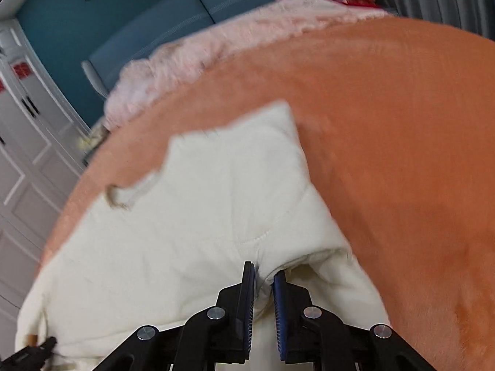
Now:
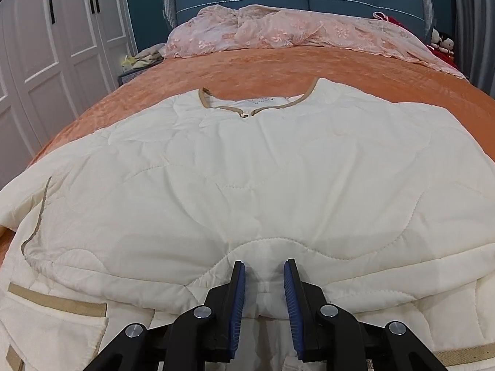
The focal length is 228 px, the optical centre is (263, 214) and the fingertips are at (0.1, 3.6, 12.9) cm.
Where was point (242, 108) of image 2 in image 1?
[128, 202]
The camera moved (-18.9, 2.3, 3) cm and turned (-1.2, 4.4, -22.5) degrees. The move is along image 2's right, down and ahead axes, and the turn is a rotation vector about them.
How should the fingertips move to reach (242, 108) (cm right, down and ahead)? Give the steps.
Same point in image 1: (128, 202)
Lens distortion: too large to triangulate
Estimated depth ~ 26.5 cm
Right of the camera ~ -2.7 cm
Down from the camera ~ -13.3 cm
Offset = (right, down, depth) - fingertips = (-2.7, -13.3, 26.5) - (0.1, 3.6, 12.9) = (-2.8, -16.9, 13.6) cm
Is that point where the fingertips would close? no
